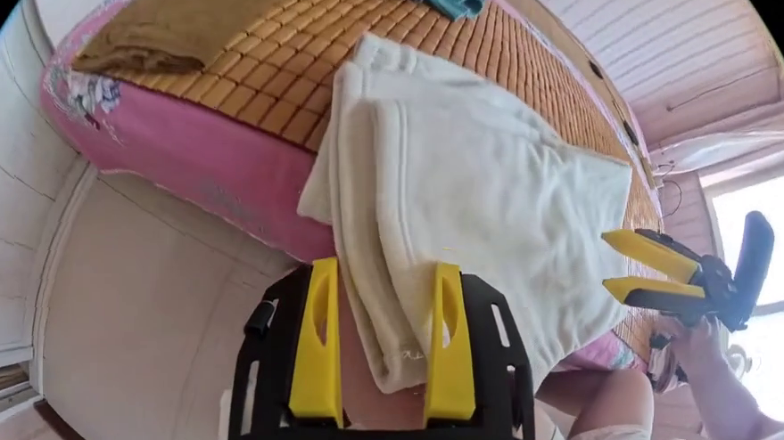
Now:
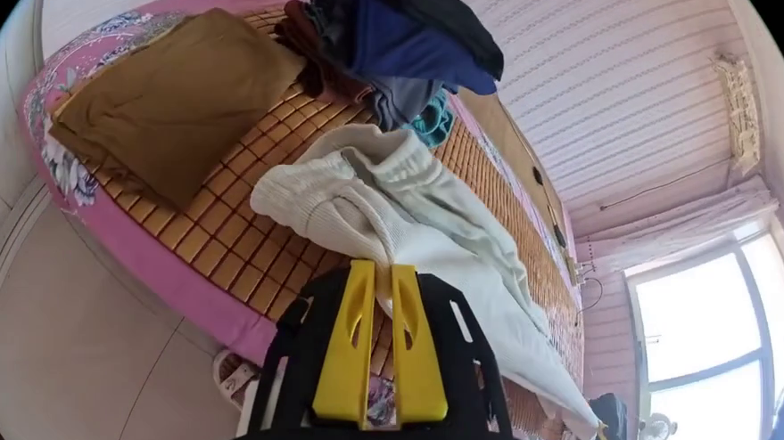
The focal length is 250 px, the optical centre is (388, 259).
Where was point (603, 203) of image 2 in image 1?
[669, 103]
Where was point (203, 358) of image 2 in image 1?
[268, 284]
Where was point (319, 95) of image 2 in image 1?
out of view
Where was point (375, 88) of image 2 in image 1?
out of view
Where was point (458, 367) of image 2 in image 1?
on the gripper
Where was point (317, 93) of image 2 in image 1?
out of view
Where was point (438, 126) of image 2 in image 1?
out of view
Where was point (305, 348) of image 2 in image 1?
on the gripper
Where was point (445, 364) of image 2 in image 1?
on the gripper
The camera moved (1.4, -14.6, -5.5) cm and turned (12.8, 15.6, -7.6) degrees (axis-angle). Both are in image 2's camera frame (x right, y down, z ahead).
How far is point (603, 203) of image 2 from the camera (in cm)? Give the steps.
Match in image 1: (669, 103)
Lens distortion: too large to triangulate
Depth ≈ 197.5 cm
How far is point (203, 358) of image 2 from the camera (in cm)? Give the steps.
Match in image 1: (268, 284)
Lens distortion: too large to triangulate
Depth ≈ 60.8 cm
